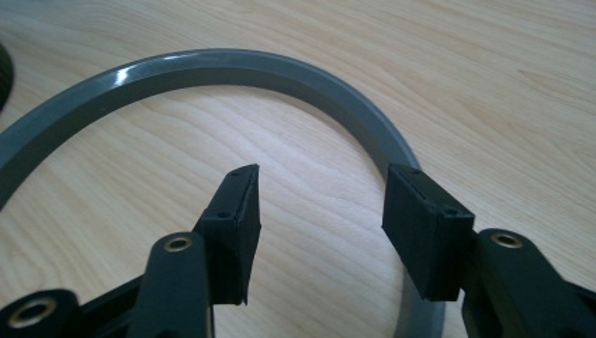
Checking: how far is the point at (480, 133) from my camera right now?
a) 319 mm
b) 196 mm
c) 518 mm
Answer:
b)
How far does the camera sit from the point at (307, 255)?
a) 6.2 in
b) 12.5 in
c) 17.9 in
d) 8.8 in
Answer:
a)
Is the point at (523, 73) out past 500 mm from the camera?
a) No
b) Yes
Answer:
a)
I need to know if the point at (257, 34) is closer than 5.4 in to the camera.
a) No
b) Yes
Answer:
a)
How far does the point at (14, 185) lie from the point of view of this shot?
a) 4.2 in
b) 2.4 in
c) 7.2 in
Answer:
c)
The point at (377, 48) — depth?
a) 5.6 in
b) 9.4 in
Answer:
b)
